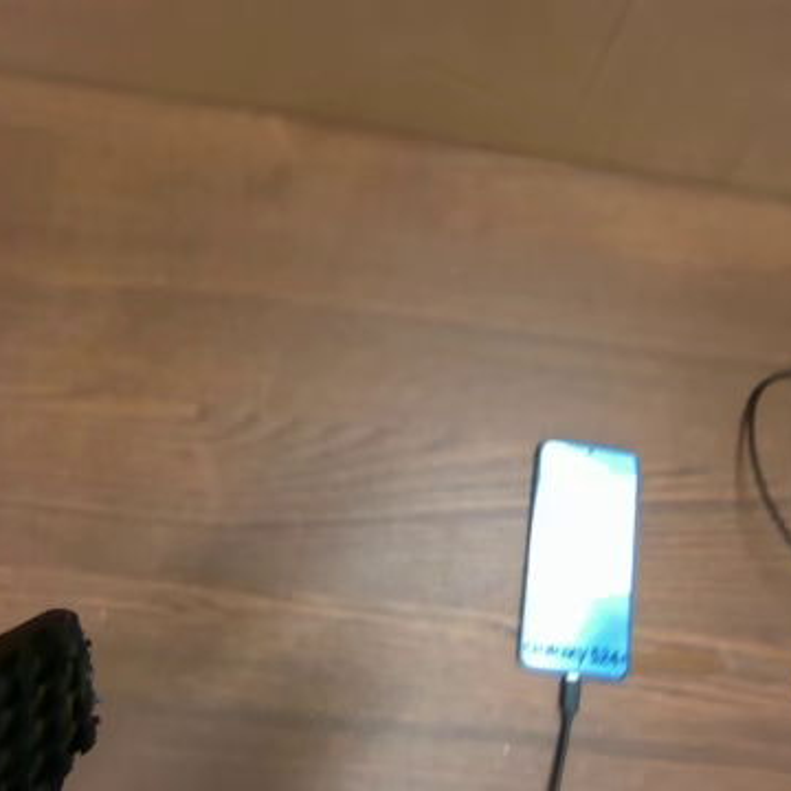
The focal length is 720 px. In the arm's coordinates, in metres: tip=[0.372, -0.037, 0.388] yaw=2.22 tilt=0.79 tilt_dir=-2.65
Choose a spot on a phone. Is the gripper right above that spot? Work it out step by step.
Phone: at (581, 548)
Where the gripper would land: (332, 637)
Gap right in the picture ≈ 0.169 m
Gap up in the picture ≈ 0.061 m
Picture right, in the arm's axes = (cos(yaw), sin(yaw)) = (cos(2.22), sin(2.22)) = (-0.605, 0.797)
Picture up, in the arm's axes = (-sin(yaw), cos(yaw)) = (-0.797, -0.605)
Move = gap right × picture right + gap up × picture up = 0.169 × (-0.605, 0.797) + 0.061 × (-0.797, -0.605) = (-0.151, 0.098) m
New position = tip + move = (0.372, -0.037) + (-0.151, 0.098) = (0.221, 0.061) m
Distance to move = √((-0.151)² + 0.098²) = 0.180 m
Lined up (within 0.02 m)? 0.180 ≥ 0.02, so no
